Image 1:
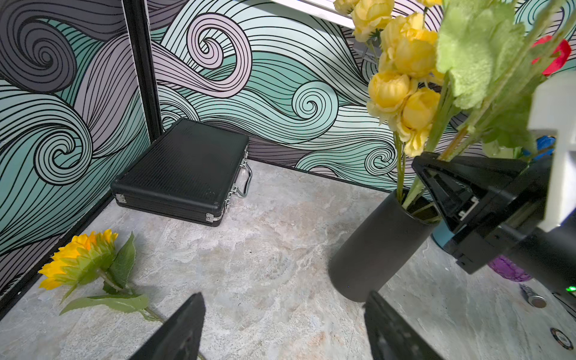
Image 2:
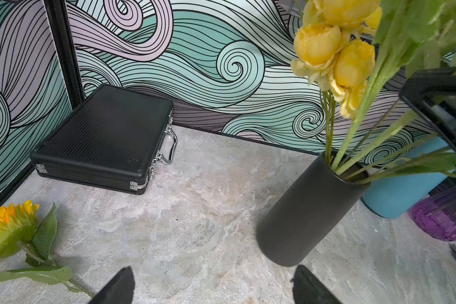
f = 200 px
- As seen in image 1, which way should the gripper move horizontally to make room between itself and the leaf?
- right
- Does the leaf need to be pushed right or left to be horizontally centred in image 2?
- right
